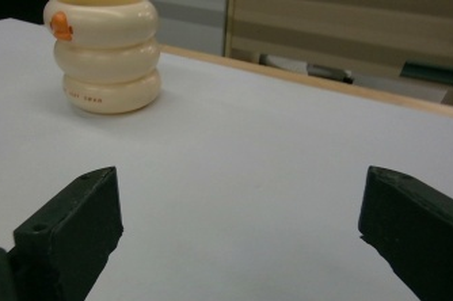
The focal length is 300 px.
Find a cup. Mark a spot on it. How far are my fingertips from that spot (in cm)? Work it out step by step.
Where the fingertips would meet: at (238, 179), depth: about 11.2 cm
Cup: at (106, 57), depth: about 26.1 cm
Ahead = object depth - fingertip depth = 26.1 - 11.2 = 14.9 cm
Right of the fingertips: about -10.5 cm
Down from the fingertips: about -10.0 cm
Distance = sqrt(ahead^2 + right^2 + down^2) = sqrt(14.9^2 + (-10.5)^2 + (-10.0)^2) = 20.8 cm
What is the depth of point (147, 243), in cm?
17.9
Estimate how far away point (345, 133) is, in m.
0.296
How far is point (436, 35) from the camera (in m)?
1.106
